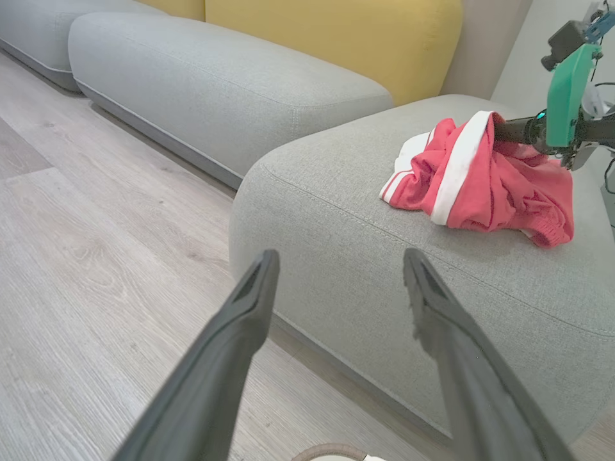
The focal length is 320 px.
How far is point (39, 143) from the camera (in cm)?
95.8
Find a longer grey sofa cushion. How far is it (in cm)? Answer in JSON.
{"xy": [546, 296], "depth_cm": 33.2}
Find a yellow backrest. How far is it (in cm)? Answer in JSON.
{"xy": [389, 39], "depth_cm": 107.0}
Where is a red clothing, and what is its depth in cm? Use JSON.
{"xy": [483, 184], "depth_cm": 32.5}
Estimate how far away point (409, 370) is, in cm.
39.2
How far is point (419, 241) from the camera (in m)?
0.364
